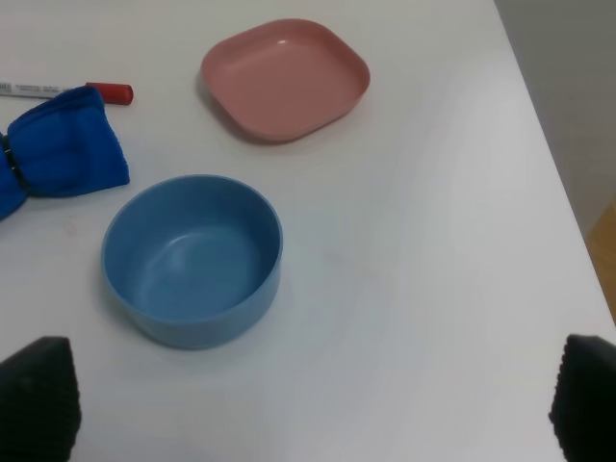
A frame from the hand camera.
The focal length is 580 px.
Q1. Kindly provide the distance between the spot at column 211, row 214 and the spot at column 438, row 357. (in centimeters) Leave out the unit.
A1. 18.5

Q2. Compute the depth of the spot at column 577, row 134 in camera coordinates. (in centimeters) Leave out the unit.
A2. 97.5

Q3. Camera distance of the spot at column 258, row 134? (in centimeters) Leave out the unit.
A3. 48.8

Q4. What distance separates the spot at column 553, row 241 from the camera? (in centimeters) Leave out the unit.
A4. 44.1

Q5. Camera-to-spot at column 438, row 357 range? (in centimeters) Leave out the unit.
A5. 38.0

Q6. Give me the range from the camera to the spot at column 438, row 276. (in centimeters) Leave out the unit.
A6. 41.8

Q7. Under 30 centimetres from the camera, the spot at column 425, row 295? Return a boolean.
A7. false

